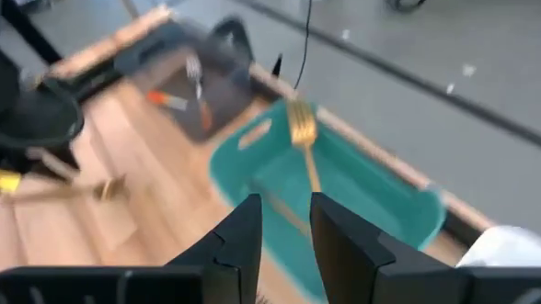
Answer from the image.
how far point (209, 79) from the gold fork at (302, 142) 9.8 inches
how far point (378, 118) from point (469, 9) 40.0 inches
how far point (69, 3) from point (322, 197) 146.6 inches
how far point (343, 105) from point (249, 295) 59.9 inches
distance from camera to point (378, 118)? 56.5 inches
